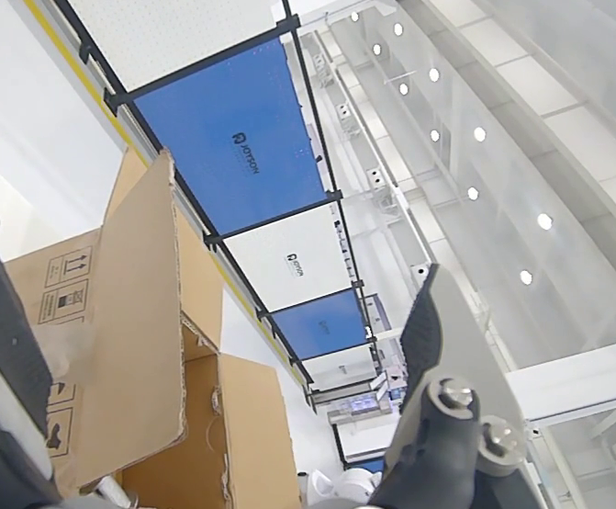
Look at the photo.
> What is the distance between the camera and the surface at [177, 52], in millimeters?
2415
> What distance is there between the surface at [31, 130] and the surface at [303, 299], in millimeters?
3439
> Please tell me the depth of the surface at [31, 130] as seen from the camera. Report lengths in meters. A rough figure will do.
1.62
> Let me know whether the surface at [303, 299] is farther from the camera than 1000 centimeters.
no
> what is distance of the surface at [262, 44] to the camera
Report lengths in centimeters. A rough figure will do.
253
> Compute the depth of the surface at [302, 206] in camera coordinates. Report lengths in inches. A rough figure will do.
145
